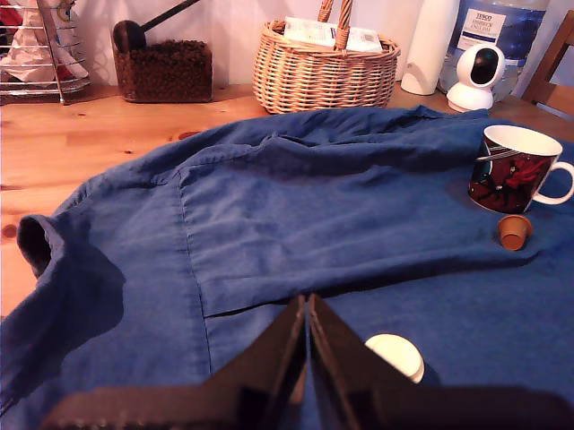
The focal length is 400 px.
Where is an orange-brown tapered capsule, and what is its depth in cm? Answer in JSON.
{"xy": [515, 230], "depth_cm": 39.4}
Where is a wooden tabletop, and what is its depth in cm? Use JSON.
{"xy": [108, 135], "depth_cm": 52.2}
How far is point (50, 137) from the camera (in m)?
0.50
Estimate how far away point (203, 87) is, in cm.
63.6
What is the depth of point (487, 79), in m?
0.71
